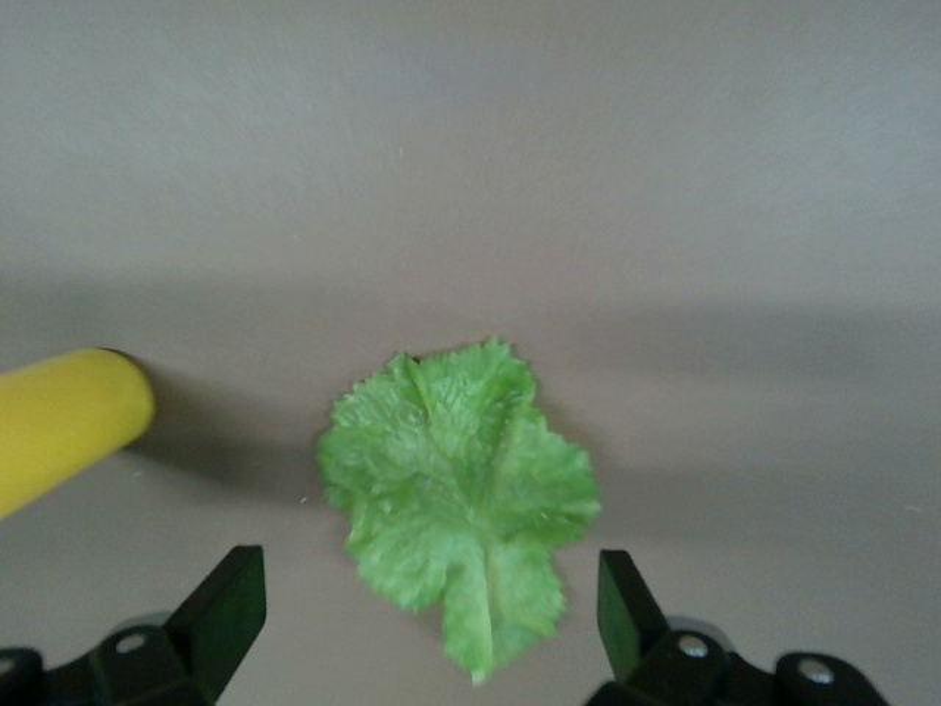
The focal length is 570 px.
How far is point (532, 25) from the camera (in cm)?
21.3
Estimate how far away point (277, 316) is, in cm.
24.7
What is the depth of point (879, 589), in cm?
26.5
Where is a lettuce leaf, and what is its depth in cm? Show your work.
Position in the image: (459, 500)
Edges: (378, 373), (553, 634)
Apparent span = √((553 - 378)² + (634 - 373)²) = 314 px
Physical span ≈ 15.2 cm
Depth = focal length × physical span / apparent span = 570 × 15.2 / 314 = 27.6 cm
